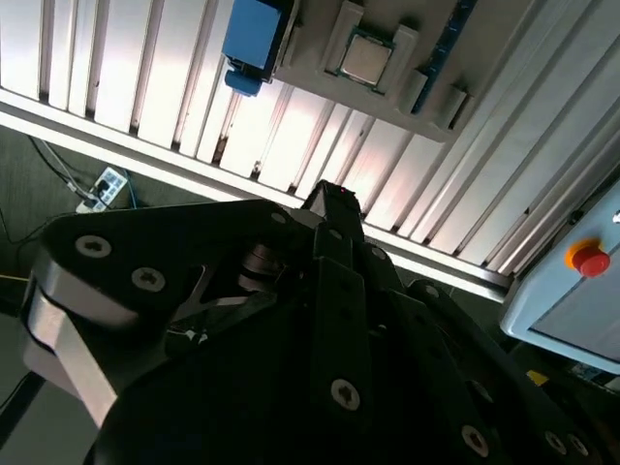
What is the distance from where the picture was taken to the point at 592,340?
1.508 ft

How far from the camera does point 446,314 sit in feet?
0.367

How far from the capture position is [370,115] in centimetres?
34.3

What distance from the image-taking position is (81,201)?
133.4 centimetres

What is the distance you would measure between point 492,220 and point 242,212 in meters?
0.373

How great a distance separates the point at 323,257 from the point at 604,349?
53.5 cm

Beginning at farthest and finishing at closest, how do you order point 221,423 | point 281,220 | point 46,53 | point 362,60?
point 46,53 > point 362,60 > point 281,220 > point 221,423

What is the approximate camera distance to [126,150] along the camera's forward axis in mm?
373

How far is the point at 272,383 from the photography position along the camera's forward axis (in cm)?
6.9

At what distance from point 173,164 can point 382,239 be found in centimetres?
23.1

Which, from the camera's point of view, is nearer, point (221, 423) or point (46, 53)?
point (221, 423)

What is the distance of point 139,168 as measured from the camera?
0.377m

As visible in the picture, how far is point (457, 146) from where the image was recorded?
14.48 inches

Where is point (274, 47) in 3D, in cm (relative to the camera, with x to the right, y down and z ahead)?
(-1.6, -8.5, 17.8)

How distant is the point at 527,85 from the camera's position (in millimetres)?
336

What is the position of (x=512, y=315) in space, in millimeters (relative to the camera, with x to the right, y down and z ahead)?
(230, 95, 428)

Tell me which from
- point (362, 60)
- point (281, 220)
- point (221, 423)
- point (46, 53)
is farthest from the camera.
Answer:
point (46, 53)

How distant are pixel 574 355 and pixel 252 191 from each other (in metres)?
0.439

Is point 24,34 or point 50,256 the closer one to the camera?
point 50,256

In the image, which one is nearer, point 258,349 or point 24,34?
point 258,349

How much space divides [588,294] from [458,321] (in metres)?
0.407

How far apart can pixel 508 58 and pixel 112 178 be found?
1.256 meters

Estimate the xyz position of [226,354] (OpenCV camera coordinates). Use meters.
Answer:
(-0.015, 0.022, 0.070)
